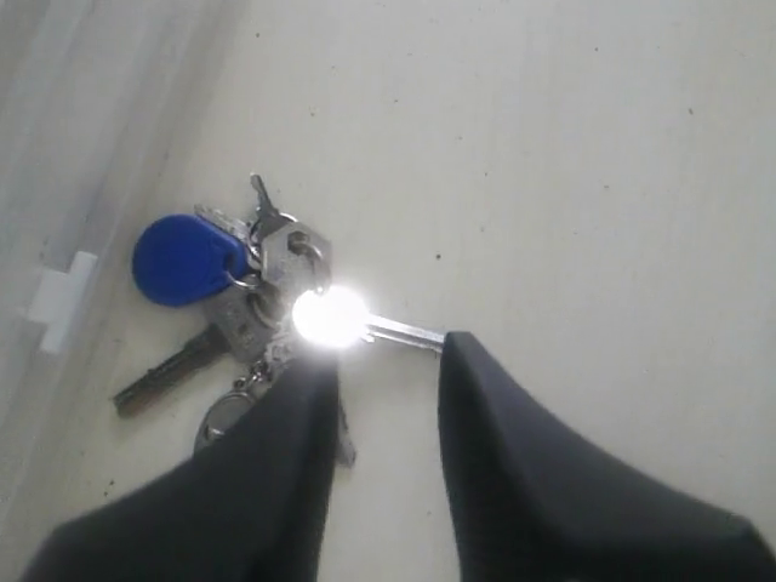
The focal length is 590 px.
breadth of the blue fob @ 182,260:
0.035 meters
the blue fob @ 182,260 range from camera:
0.200 meters
